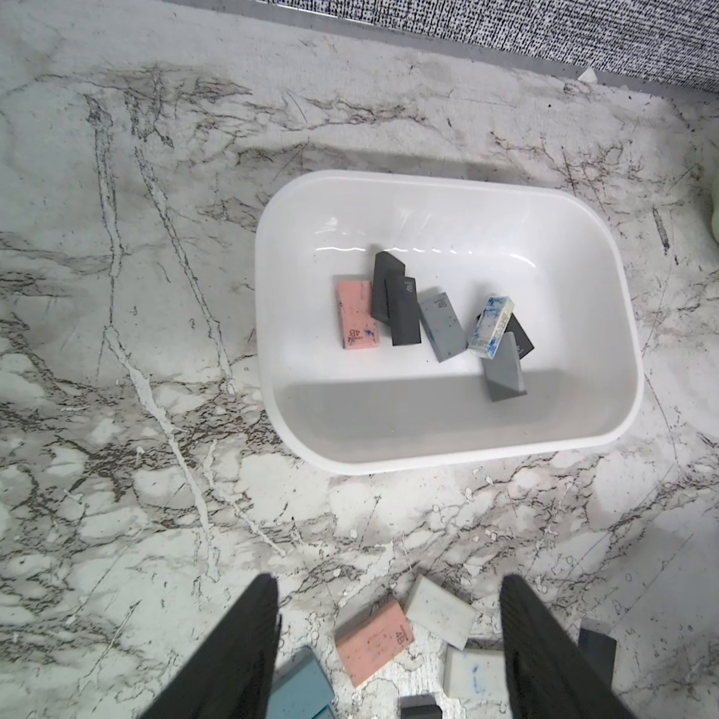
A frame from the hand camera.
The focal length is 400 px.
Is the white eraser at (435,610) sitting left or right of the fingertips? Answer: Right
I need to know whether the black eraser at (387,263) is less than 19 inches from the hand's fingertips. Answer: Yes
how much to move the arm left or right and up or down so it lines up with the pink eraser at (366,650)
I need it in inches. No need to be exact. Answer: Left by 0 inches, down by 6 inches
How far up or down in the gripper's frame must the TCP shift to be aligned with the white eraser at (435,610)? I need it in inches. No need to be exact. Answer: Down by 6 inches
